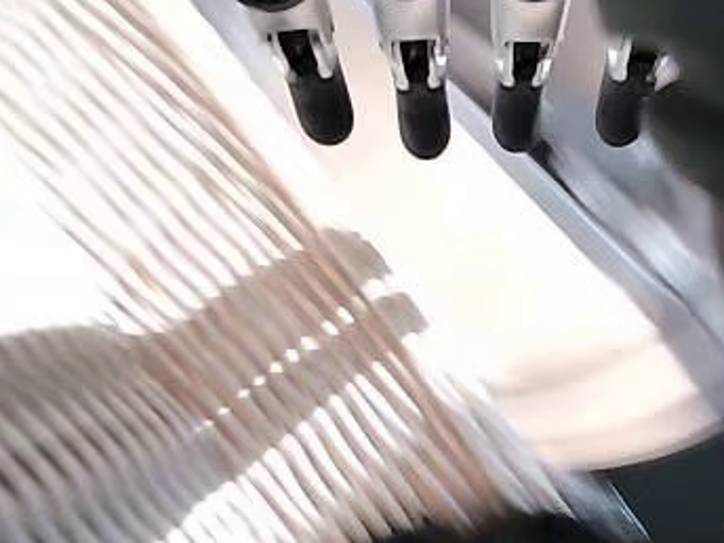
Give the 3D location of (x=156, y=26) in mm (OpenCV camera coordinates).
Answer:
(-61, -73, 213)

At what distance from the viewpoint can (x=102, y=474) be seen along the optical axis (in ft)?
0.485

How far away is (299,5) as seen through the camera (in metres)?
0.133

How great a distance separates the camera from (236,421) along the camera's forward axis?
0.174 metres

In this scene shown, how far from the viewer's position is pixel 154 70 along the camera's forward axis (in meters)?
0.210

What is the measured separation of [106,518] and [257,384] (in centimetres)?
5.1

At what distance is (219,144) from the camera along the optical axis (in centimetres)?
20.7

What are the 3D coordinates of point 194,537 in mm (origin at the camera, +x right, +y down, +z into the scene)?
(-37, 60, 149)

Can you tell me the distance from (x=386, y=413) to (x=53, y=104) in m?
0.130

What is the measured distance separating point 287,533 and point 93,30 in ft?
0.513

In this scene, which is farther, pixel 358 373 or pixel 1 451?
pixel 358 373

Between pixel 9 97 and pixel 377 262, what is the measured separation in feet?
0.371

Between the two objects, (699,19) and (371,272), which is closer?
(699,19)

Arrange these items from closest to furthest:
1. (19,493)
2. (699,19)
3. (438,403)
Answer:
(699,19), (19,493), (438,403)

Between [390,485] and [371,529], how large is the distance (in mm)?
12

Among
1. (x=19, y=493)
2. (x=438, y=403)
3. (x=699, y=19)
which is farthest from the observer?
(x=438, y=403)

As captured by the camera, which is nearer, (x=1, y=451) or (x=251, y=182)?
(x=1, y=451)

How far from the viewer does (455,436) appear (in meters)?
0.174

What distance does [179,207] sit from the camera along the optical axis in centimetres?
19.9

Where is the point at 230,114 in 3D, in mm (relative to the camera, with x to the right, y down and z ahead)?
(-39, -47, 209)

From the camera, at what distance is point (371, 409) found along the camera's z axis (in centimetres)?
17.7

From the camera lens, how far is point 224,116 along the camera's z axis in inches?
8.21
